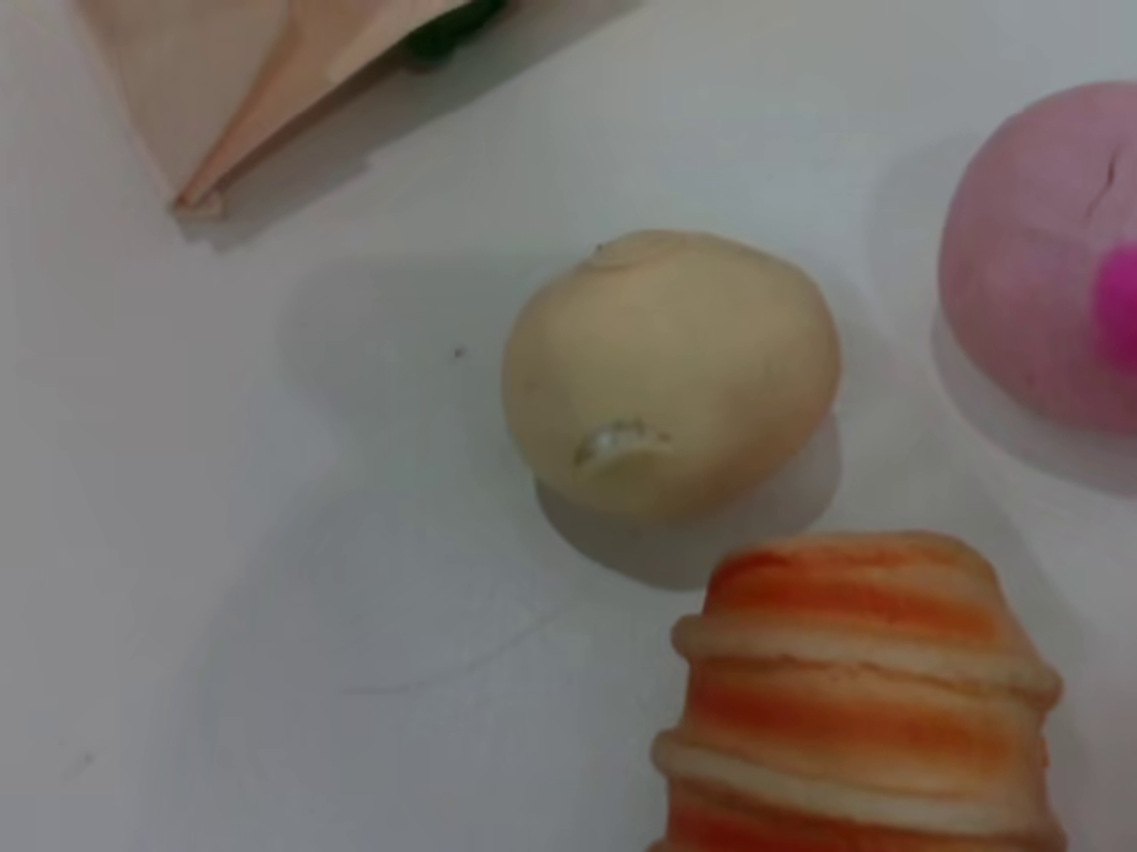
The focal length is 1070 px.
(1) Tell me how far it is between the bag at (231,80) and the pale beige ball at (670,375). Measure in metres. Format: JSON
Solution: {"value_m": 0.141}
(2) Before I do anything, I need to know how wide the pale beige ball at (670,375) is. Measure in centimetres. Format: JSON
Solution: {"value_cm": 6.0}
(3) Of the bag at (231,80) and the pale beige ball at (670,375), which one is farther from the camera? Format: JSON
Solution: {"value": "bag"}
